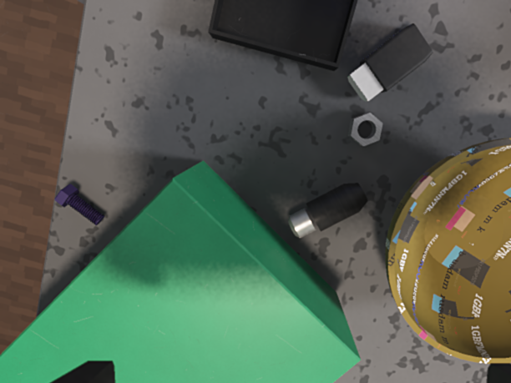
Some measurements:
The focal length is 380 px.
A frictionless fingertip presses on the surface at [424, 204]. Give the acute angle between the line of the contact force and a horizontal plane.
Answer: Approx. 51°
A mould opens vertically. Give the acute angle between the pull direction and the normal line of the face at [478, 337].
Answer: Approx. 66°
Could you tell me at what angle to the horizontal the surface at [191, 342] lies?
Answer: Approx. 0°
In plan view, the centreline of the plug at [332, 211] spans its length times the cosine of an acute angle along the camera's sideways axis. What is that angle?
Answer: Approx. 29°
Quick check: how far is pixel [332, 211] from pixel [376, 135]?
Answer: Approx. 48 millimeters
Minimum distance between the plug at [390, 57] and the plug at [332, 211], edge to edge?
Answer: Approx. 45 millimeters
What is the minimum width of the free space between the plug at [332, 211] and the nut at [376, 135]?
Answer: Approx. 21 millimeters
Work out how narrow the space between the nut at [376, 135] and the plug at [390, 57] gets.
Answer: Approx. 6 millimeters
